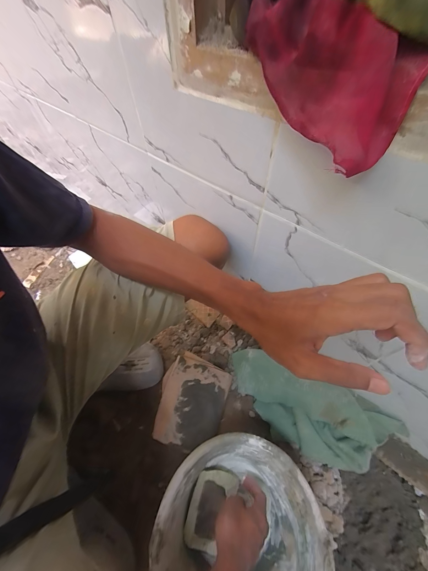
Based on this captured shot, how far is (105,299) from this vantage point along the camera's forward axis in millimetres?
357

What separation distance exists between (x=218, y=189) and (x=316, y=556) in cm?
57.1

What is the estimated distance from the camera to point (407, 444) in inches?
20.33

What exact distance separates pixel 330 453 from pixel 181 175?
620mm

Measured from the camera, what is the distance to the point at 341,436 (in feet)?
1.622

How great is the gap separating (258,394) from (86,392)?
0.366 m

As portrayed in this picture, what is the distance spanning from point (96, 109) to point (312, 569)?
2.832 feet

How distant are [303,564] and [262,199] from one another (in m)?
0.559

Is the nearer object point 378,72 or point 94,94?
point 378,72

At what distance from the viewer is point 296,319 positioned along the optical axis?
0.208 m

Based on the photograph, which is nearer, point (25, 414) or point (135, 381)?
point (25, 414)

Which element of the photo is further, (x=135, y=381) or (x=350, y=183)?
(x=135, y=381)

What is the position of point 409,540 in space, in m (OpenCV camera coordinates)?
(0.360, 0.461, 0.459)

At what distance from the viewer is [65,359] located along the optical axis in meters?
0.371

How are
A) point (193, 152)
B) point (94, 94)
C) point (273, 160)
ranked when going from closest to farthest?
point (273, 160) → point (193, 152) → point (94, 94)

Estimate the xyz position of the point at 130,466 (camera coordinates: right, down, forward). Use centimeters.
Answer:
(-17.9, 38.4, 53.9)

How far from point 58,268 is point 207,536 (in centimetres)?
81.3

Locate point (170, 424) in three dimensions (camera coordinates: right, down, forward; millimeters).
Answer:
(-94, 300, 539)

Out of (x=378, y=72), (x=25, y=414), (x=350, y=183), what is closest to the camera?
(x=378, y=72)

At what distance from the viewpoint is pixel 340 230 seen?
0.267 meters

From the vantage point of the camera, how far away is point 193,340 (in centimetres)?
66.7

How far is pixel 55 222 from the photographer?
0.265 m

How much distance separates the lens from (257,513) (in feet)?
1.332
